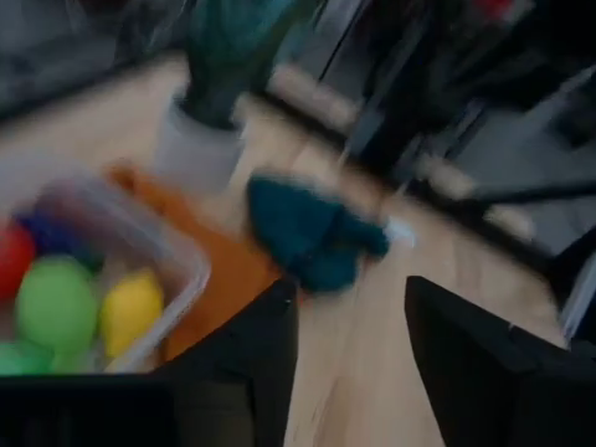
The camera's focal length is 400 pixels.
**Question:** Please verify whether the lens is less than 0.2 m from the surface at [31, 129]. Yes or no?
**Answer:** No

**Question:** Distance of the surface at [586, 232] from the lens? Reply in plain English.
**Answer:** Estimated at 0.631 m.

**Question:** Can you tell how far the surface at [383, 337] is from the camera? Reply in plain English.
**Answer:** 0.421 m.

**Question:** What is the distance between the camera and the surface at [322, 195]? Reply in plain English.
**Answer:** The depth is 0.446 m.

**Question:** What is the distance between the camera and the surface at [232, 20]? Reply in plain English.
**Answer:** Close to 0.346 m.

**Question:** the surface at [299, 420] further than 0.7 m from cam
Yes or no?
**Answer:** No

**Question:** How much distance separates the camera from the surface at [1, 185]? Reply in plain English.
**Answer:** Maybe 0.294 m.

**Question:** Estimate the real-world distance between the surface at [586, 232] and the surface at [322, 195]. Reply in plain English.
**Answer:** Straight line: 0.483 m.

